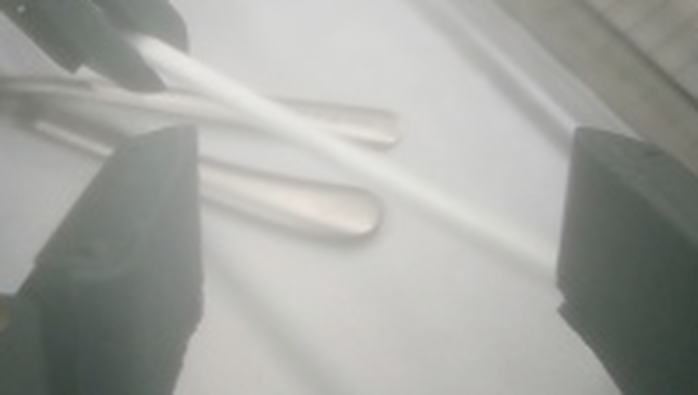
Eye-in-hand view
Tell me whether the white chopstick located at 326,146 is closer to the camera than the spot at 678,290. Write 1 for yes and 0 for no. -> 0
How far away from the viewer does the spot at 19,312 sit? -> 66 millimeters.
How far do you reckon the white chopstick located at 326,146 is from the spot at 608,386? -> 103 millimeters.
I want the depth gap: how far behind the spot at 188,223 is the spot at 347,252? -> 134 millimeters.
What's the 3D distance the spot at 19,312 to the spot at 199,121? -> 173 millimeters.
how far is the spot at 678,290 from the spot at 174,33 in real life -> 150 millimeters.
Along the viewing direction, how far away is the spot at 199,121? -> 235 millimeters.
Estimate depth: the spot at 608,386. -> 215 millimeters.
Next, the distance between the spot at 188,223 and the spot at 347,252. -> 136 millimeters.
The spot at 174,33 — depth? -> 195 millimeters.
